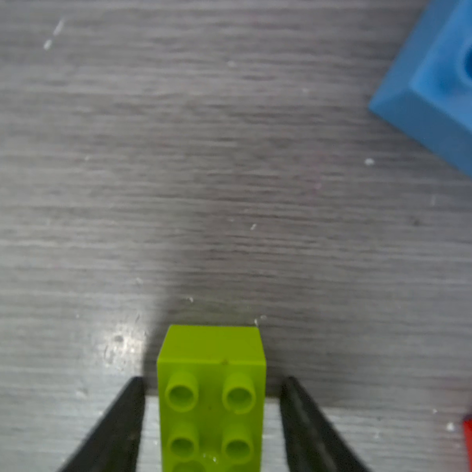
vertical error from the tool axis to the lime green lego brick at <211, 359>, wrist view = 3 cm up
